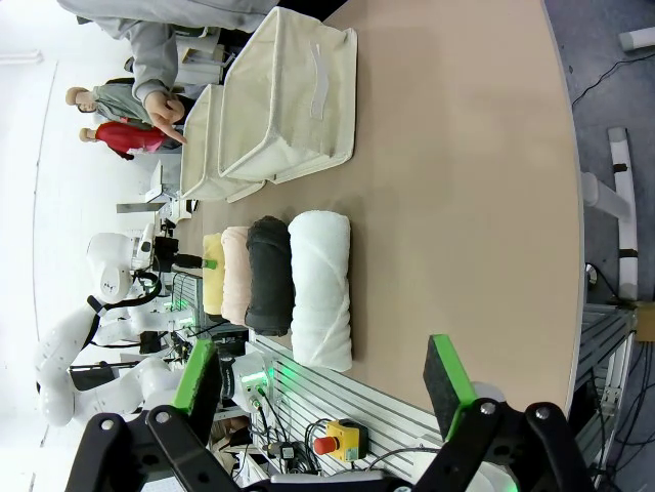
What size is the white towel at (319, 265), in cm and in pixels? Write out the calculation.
Physical size ≈ 20.5 cm
Edge pixels: (319, 211), (321, 366)
Apparent size = √((321 - 319)² + (366 - 211)²) = 155 px
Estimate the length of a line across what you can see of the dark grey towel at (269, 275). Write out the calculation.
Physical size ≈ 20.6 cm
Edge pixels: (268, 334), (271, 217)
Apparent size = √((271 - 268)² + (334 - 217)²) = 117 px
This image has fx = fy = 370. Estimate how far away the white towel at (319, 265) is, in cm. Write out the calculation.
Depth = focal length · physical size / apparent size = 370 · 20.5 / 155 = 48.9 cm
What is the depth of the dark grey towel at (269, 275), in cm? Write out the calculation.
Depth = focal length · physical size / apparent size = 370 · 20.6 / 117 = 65.1 cm
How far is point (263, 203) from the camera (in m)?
0.792
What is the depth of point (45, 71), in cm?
360.4
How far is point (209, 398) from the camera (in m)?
0.126
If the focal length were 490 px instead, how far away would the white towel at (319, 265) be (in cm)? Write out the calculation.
Depth = focal length · physical size / apparent size = 490 · 20.5 / 155 = 64.8 cm
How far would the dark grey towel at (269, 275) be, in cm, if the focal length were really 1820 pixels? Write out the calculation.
Depth = focal length · physical size / apparent size = 1820 · 20.6 / 117 = 320.4 cm
